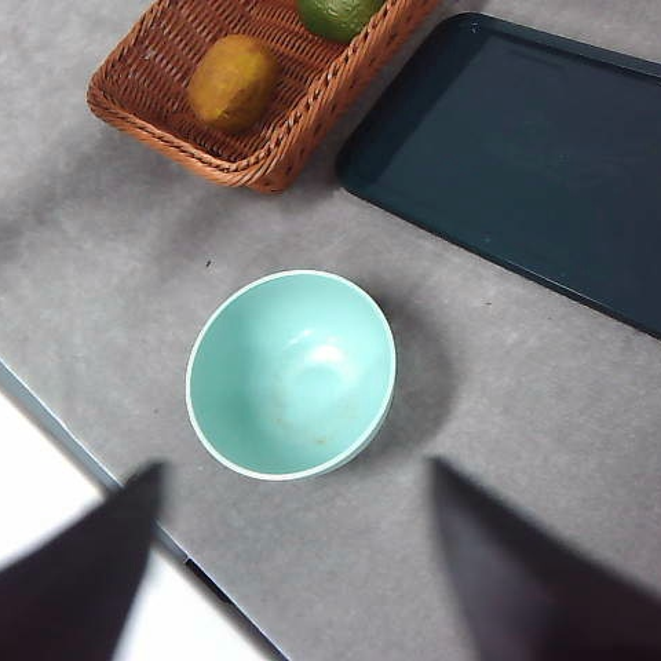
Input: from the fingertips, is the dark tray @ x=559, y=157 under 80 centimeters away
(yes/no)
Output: Yes.
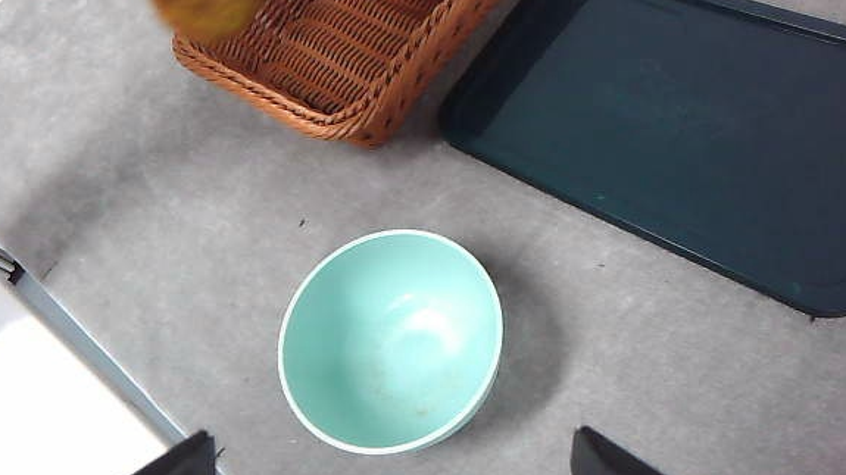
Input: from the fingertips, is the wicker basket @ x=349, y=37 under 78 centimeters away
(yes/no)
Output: Yes.
